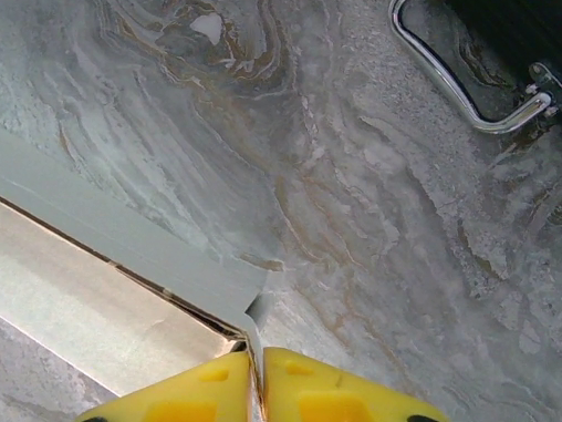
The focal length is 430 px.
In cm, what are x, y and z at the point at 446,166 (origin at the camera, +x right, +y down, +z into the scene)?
(9.5, -2.5, 25.4)

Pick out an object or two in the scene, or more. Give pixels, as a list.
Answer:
- box (64,263)

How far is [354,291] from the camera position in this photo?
0.240 metres

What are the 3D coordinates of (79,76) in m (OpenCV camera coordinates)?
(-0.124, -0.082, 0.256)

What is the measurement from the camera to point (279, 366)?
0.271 feet

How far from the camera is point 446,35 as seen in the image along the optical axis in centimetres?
26.8

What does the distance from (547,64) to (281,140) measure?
0.143 m

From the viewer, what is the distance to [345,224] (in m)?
0.246

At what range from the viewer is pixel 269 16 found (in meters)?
0.267

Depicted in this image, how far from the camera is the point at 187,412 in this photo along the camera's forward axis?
72mm

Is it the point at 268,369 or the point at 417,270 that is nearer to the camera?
the point at 268,369

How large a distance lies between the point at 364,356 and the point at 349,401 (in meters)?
0.172

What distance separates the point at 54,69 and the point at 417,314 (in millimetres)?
258

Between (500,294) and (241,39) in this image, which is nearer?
(500,294)

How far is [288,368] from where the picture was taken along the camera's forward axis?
82mm

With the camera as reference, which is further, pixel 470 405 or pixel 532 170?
pixel 532 170

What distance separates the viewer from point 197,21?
26.5cm

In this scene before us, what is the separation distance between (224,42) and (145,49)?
49 mm
